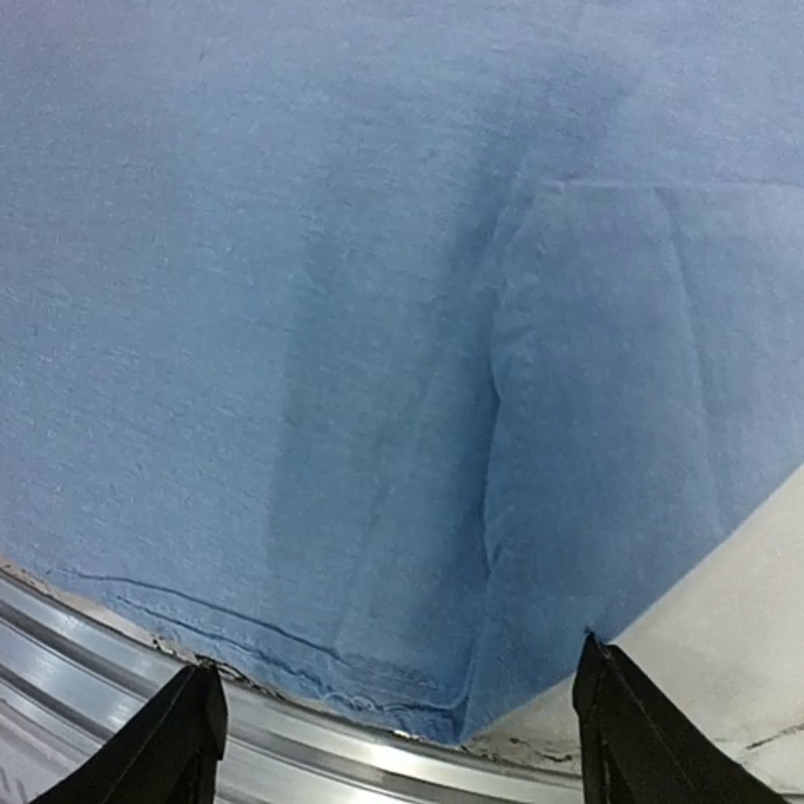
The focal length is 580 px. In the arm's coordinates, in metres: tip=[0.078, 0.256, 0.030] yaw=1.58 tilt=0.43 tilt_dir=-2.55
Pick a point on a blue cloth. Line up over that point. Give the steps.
Blue cloth: at (357, 339)
Going straight down, the gripper lands at: (409, 635)
Error right in the picture ≈ -0.009 m
Error up in the picture ≈ 0.061 m
Picture right, in the arm's axes = (cos(yaw), sin(yaw)) = (cos(1.58), sin(1.58)) = (-0.009, 1.000)
Picture up, in the arm's axes = (-sin(yaw), cos(yaw)) = (-1.000, -0.009)
Move = error right * picture right + error up * picture up = -0.009 * (-0.009, 1.000) + 0.061 * (-1.000, -0.009) = (-0.061, -0.010) m
New position = tip + move = (0.078, 0.256) + (-0.061, -0.010) = (0.017, 0.246) m
Distance to move = sqrt((-0.061)^2 + (-0.010)^2) = 0.062 m
Lined up already (within 0.02 m)? 0.062 >= 0.02, so no
